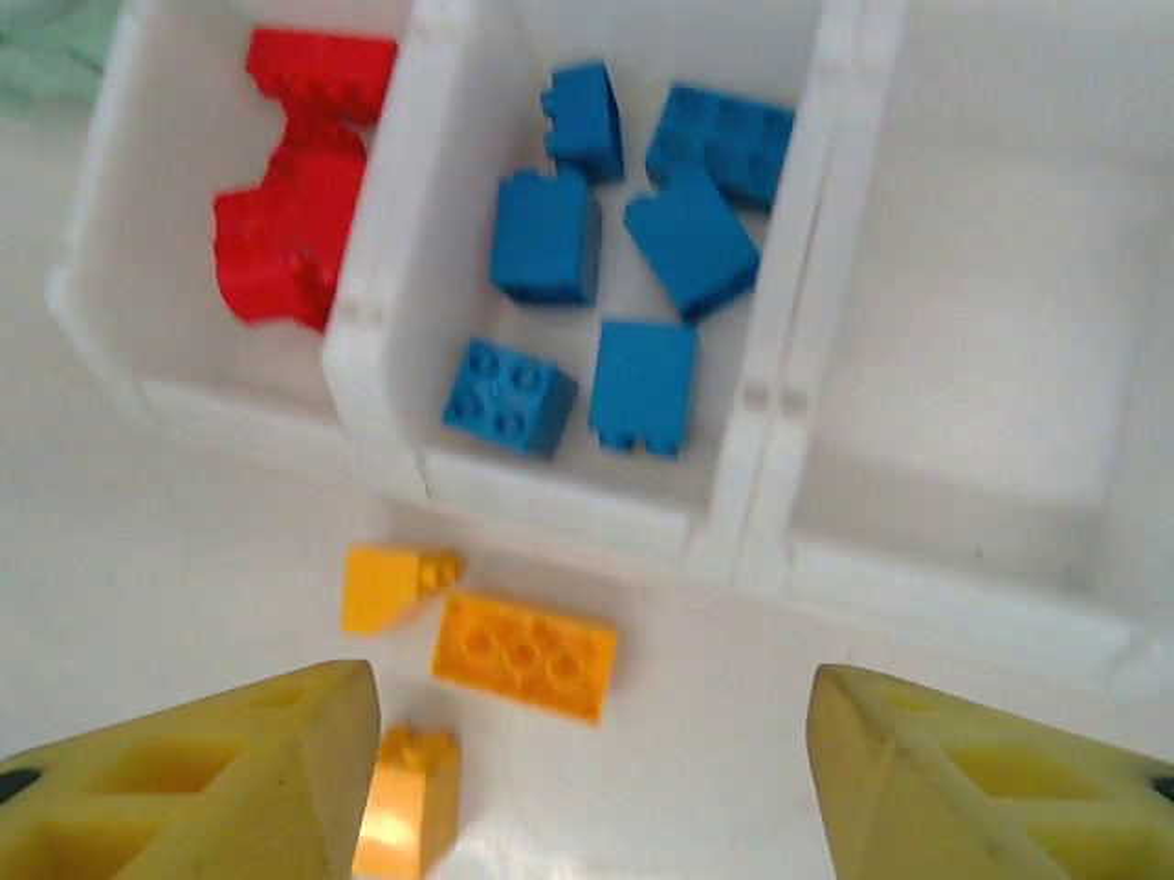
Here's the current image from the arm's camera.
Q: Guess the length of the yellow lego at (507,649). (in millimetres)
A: 63 mm
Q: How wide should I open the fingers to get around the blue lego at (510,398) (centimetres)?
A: 4.3 cm
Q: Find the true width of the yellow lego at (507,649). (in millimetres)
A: 32 mm
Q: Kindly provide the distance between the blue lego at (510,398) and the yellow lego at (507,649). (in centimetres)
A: 8.9 cm
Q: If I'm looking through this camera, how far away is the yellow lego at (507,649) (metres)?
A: 0.254 m
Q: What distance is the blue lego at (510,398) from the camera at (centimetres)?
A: 24.0 cm
